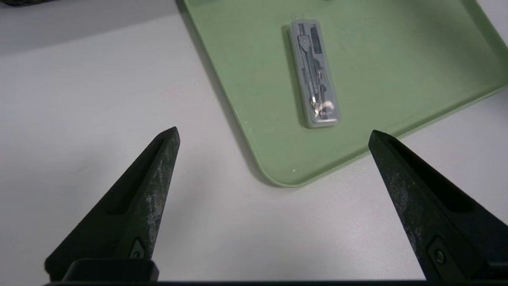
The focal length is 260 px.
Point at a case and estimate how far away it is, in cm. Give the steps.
Position in the image: (315, 74)
Opposite edges: (296, 73), (328, 67)
Span in pixels = √((328 - 296)² + (73 - 67)²) = 33 px
True span ≈ 3.7 cm
Depth = focal length × true span / span in pixels = 260 × 3.7 / 33 = 29.2 cm
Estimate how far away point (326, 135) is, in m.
0.272
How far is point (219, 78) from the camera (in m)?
0.259
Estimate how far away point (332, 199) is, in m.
0.258
